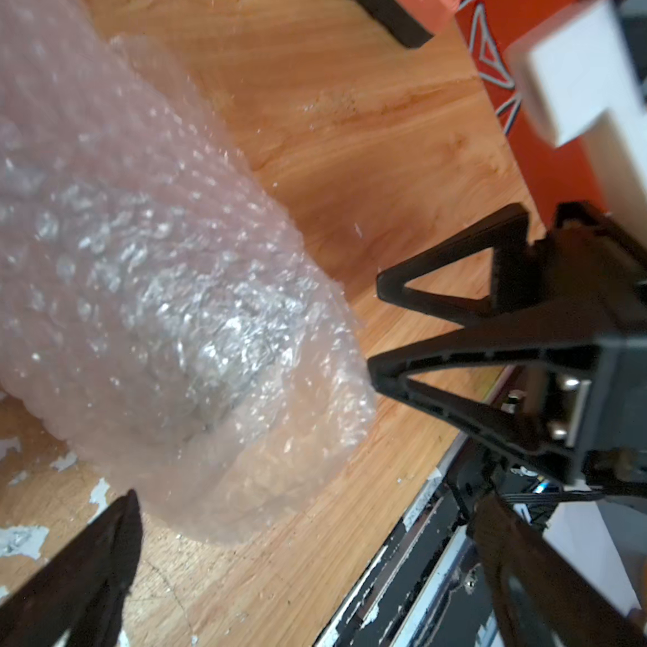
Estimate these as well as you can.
How far does the bubble-wrap sheet located at (42, 198) sit to either side of the jaws? Roughly is fine. Reply in plain English. Seen from the wrist camera, the bubble-wrap sheet located at (42, 198) is offset from the fingertips by 7 centimeters to the left.
If the end effector travels 2 centimeters straight along where it's pointed, does it stop short of the bubble-wrap sheet located at (42, 198)? Answer yes or no. yes
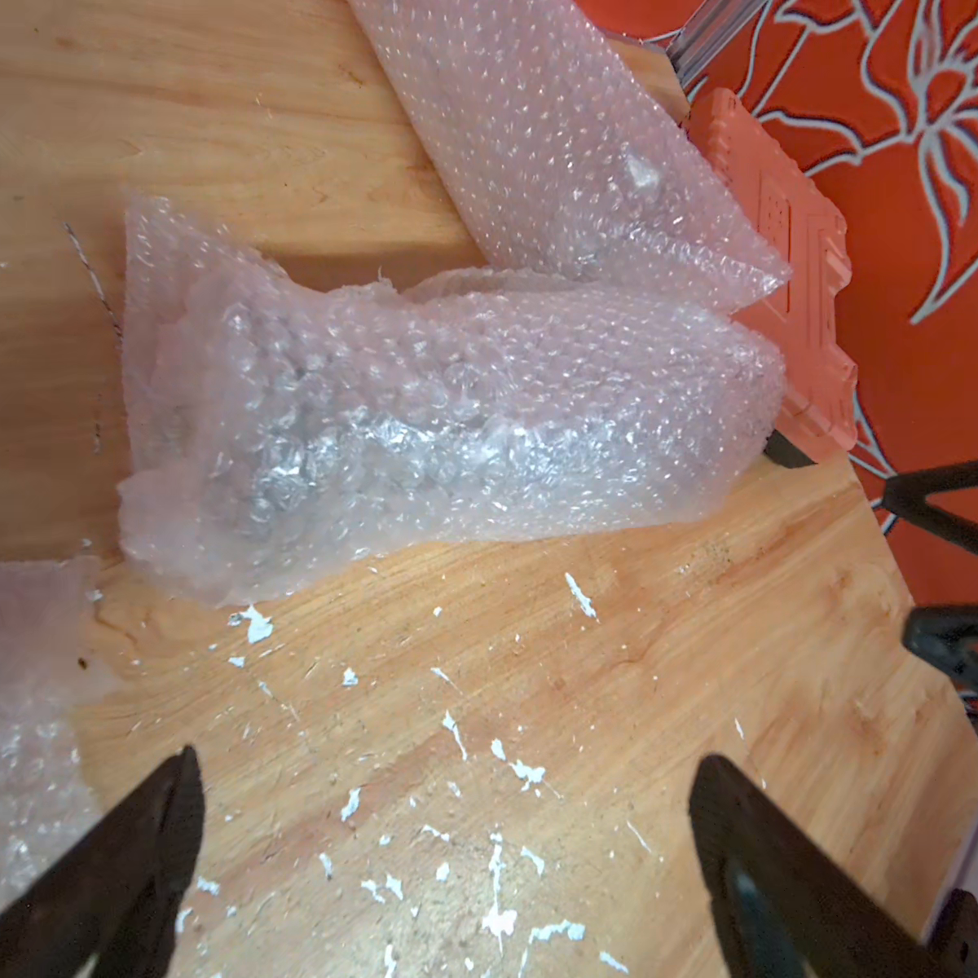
How far does the bubble wrap located at (586, 195) sit to either side of the jaws? Roughly is fine. Reply in plain English. Seen from the wrist camera, the bubble wrap located at (586, 195) is offset from the fingertips by 7 centimeters to the right.
If the end effector travels 10 centimeters straight along where it's pointed, does it stop short of the bubble wrap located at (586, 195)? Answer yes or no. yes
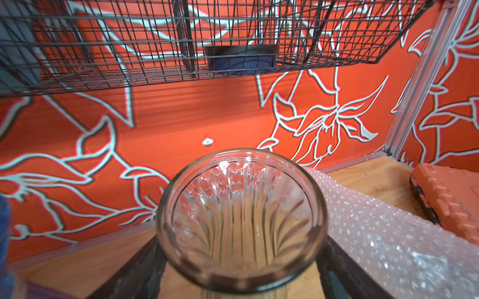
How far does the bubble-wrap sheet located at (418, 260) sit to either side of the jaws? Roughly is fine. Reply in plain English. Seen from the wrist camera, the bubble-wrap sheet is offset from the fingertips by 18 centimeters to the right.
If the end effector travels 8.4 centimeters straight along where it's pointed, does it stop short of the bubble-wrap sheet? Answer yes or no. no
